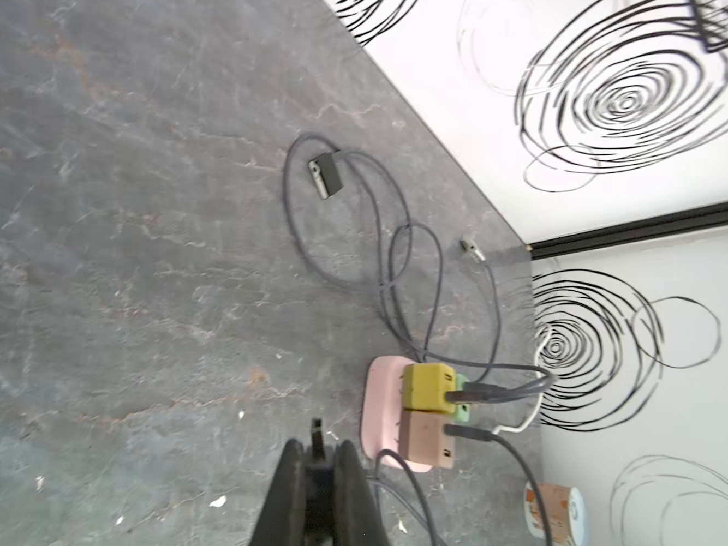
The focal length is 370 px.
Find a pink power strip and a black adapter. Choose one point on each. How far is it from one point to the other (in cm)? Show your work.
Pink power strip: pixel (378, 397), depth ≈ 36.2 cm
Black adapter: pixel (323, 175), depth ≈ 38.1 cm
Offset in the image plane ≈ 21.5 cm
Depth offset = 38.1 − 36.2 = 1.9 cm
Straight-line distance = √(offset in the image plane² + depth offset²) = √(21.5² + 1.9²) = 21.6 cm
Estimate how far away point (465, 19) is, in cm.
50.0
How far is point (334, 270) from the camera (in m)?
0.38
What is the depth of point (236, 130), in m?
0.33
